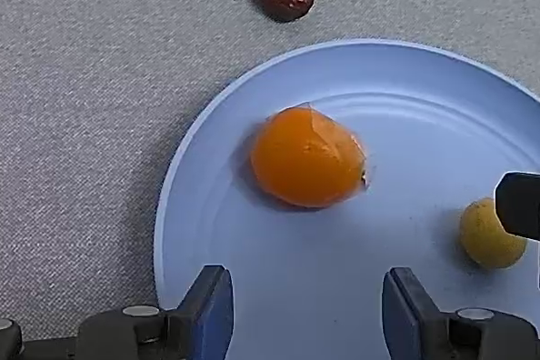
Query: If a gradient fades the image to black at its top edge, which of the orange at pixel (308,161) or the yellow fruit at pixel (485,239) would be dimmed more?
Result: the orange
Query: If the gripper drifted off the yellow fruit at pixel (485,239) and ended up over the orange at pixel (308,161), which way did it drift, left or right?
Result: left
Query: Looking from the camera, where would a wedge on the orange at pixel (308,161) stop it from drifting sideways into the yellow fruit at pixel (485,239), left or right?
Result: right
